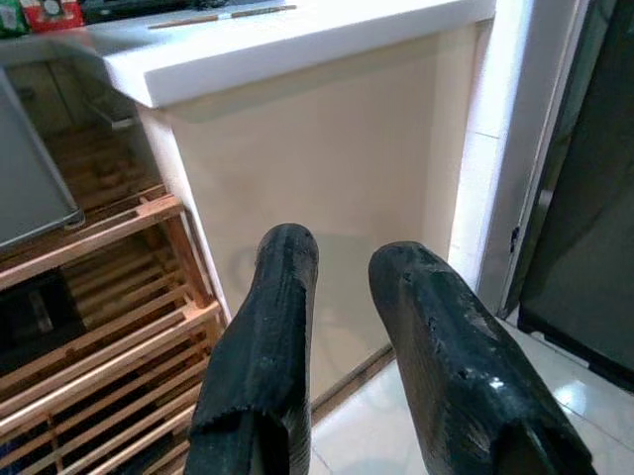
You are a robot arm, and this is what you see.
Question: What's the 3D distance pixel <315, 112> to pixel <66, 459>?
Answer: About 65.1 centimeters apart.

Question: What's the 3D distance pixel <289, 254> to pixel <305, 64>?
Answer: About 42.2 centimeters apart.

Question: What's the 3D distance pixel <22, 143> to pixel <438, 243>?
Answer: About 71.9 centimeters apart.

